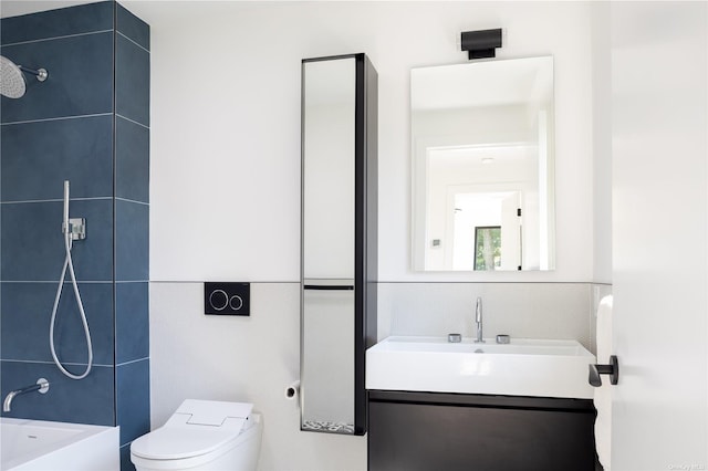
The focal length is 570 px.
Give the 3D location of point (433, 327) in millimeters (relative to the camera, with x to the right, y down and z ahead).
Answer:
(341, 399, 2445)

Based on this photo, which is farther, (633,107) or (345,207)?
(345,207)

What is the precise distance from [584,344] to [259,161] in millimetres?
1637

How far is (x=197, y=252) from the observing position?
8.96 feet

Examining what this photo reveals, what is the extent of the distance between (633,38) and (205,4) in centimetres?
211

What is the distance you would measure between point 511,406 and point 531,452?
0.17 m

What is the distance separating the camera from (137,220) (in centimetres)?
271

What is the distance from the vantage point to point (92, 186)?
257 cm

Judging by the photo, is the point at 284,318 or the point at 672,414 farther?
the point at 284,318

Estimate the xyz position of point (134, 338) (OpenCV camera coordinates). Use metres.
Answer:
(-1.03, 0.49, 2.66)

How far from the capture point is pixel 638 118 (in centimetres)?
107

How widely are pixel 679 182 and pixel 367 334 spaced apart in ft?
5.32

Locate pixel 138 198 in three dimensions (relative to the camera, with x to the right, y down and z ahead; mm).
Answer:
(-1031, -178, 2715)

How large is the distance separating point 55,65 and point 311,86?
50.0 inches

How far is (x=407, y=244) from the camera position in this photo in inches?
98.7

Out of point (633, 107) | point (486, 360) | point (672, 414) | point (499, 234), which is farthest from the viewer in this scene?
point (499, 234)

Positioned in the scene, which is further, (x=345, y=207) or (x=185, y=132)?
(x=185, y=132)

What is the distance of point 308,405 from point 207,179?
46.0 inches

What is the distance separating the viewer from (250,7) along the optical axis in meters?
2.69

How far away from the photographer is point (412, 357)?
208 centimetres

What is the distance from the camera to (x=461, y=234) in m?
2.44

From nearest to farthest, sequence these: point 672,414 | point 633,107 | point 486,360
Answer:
point 672,414 → point 633,107 → point 486,360

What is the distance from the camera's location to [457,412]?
205 centimetres
